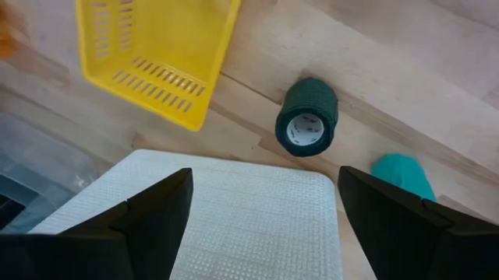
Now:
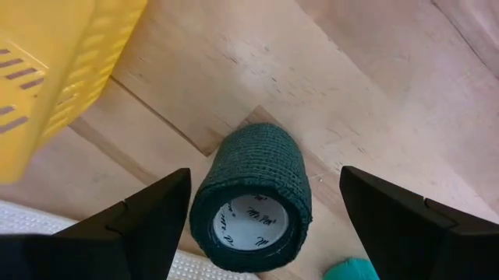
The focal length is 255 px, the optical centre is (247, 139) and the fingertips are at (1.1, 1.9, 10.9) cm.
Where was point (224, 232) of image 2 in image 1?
[294, 138]
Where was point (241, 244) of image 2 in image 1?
[302, 143]
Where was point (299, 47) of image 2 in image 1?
[319, 30]
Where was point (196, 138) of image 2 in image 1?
[272, 95]
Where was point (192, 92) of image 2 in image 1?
[264, 70]
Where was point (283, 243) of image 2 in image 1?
[322, 139]
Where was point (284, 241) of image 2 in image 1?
[322, 138]
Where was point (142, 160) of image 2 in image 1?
[245, 116]
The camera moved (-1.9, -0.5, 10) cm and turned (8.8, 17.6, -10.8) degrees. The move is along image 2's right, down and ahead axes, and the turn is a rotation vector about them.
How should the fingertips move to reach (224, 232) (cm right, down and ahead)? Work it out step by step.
Match in image 1: (294, 138)
Lens distortion: small
Corrected for the turn = (294, 138) rotated by (-8.8, -17.6, 10.8) degrees = (211, 179)
Disparity in y = 179 − 232 = -53 px
Pixels from centre = 179 − 139 = 40 px
Depth = (focal length × move down − pixels from centre × move ahead) ÷ disparity = (255 × (-0.5) − 40 × 10) ÷ (-53) = (-127.5 − 400) ÷ (-53) = -527.5 ÷ (-53) = 10.0 cm
Right of the camera = (x − centre x) × depth ÷ focal length = (224 − 247) × 10.0 ÷ 255 = -0.9 cm
Down from the camera = (y − centre y) × depth ÷ focal length = (232 − 139) × 10.0 ÷ 255 = 3.6 cm
Offset = (right, down, depth) − fingertips = (-0.9, 3.6, 10.0) − (1.1, 1.9, 10.9) = (-2.0, 1.7, -0.9) cm
Would the fingertips close on that exact spot? maybe
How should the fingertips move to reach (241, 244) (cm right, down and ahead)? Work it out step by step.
Match in image 1: (302, 143)
Lens distortion: small
Corrected for the turn = (302, 143) rotated by (-8.8, -17.6, 10.8) degrees = (218, 185)
Disparity in y = 185 − 244 = -59 px
Pixels from centre = 185 − 139 = 46 px
Depth = (focal length × move down − pixels from centre × move ahead) ÷ disparity = (255 × (-0.5) − 46 × 10) ÷ (-59) = (-127.5 − 460) ÷ (-59) = -587.5 ÷ (-59) = 10.0 cm
Right of the camera = (x − centre x) × depth ÷ focal length = (241 − 247) × 10.0 ÷ 255 = -0.2 cm
Down from the camera = (y − centre y) × depth ÷ focal length = (244 − 139) × 10.0 ÷ 255 = 4.1 cm
Offset = (right, down, depth) − fingertips = (-0.2, 4.1, 10.0) − (1.1, 1.9, 10.9) = (-1.3, 2.2, -0.9) cm
Would the fingertips close on that exact spot? no
